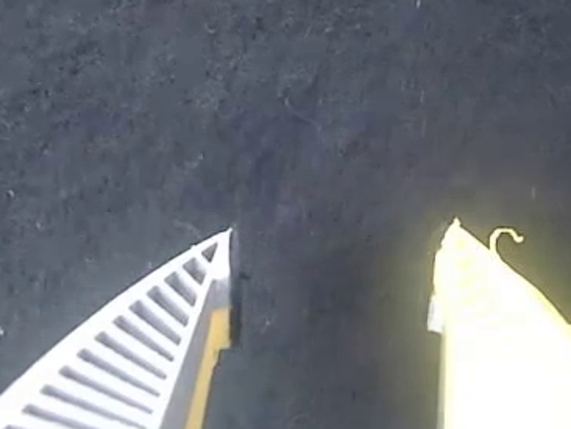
Say the depth of the point at <106, 191>. (in cm) Answer in a sentence.
Answer: The estimated depth of the point at <106, 191> from the camera is 16.5 centimetres.
Is the gap between the camera and the point at <401, 64> smaller than 11 centimetres? (Y/N)
Answer: N
How much distance separates the camera from the point at <217, 17> in cm? Answer in a sentence.
Answer: The estimated depth of the point at <217, 17> from the camera is 17.2 centimetres.
How far apart are the point at <70, 319> and the point at <342, 384> in real space, point to point in cm? Answer in a sentence.
Answer: Going straight from the point at <70, 319> to the point at <342, 384> covers 6.1 centimetres.
What's the camera's distance to the point at <70, 319> in cm? Answer in a sentence.
Answer: In camera coordinates, the point at <70, 319> has a depth of 16.0 centimetres.
